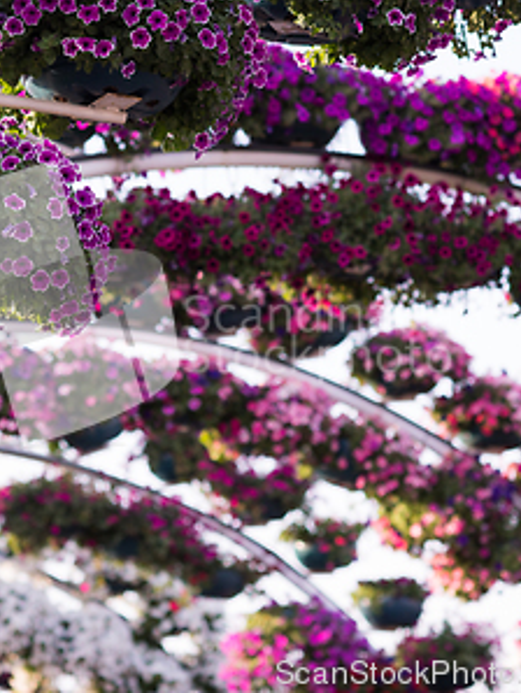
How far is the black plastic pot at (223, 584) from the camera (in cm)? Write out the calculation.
Opposite edges: (201, 595), (243, 573)
True size ≈ 39.0 cm
Size in pixels = √((243 − 201)² + (595 − 573)²) = 47 px
Focal length ≈ 1230 px
Distance = focal length × true size ÷ size in pixels = 1230 × 39.0 ÷ 47 = 1020.6 cm
